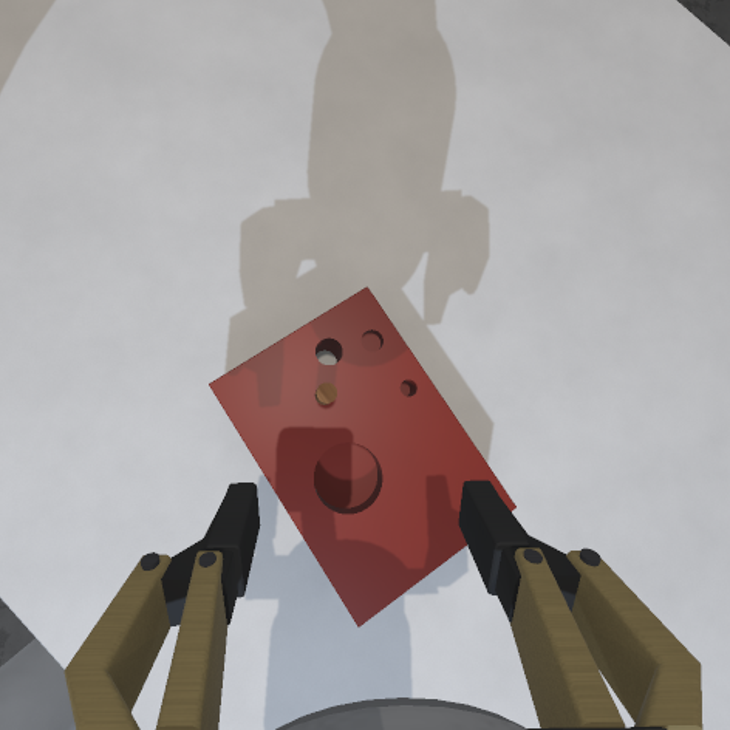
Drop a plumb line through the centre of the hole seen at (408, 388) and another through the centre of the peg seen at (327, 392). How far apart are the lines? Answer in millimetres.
42 mm

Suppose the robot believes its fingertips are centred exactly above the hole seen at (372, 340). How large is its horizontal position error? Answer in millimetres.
70 mm

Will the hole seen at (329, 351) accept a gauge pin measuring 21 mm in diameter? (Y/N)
N

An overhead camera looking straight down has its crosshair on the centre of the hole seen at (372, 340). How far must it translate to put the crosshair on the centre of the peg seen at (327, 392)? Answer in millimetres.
36 mm

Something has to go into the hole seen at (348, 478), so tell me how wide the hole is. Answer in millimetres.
33 mm

